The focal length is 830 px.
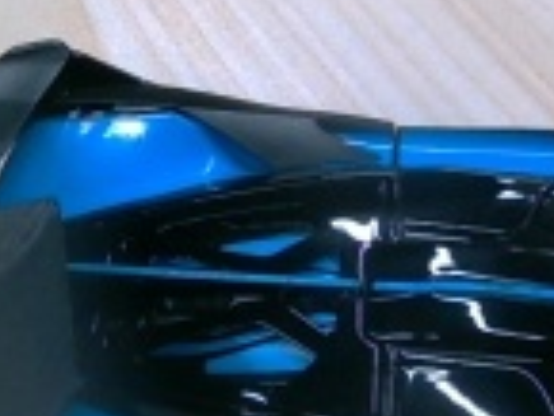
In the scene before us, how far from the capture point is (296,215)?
10.6 cm

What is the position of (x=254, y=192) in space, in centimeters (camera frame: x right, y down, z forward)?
(-0.3, -0.2, 10.9)

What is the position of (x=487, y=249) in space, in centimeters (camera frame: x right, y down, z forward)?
(2.5, 0.5, 9.8)

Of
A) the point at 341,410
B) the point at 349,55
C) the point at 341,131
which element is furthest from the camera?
the point at 349,55

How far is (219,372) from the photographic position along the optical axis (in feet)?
0.321

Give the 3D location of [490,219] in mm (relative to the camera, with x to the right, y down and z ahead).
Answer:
(27, 1, 101)

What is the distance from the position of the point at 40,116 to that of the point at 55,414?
4.6 centimetres

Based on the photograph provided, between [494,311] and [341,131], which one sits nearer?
[494,311]

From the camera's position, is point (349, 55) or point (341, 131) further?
point (349, 55)

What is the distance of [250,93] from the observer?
6.08 inches

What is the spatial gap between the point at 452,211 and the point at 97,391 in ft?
0.158

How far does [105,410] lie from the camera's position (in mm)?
100

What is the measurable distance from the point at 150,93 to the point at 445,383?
0.187 ft

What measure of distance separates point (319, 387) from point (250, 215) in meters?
0.024

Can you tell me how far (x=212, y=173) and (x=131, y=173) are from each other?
0.035 feet

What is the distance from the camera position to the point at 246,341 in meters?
0.098

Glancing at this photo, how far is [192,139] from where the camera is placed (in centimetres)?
11.4

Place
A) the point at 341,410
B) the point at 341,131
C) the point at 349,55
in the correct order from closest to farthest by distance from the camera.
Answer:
the point at 341,410, the point at 341,131, the point at 349,55

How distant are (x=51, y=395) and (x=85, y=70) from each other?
0.167 ft

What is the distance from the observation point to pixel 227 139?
11.4cm

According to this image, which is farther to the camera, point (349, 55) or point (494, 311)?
point (349, 55)

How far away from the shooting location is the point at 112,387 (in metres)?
0.100

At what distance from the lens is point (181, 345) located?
99mm
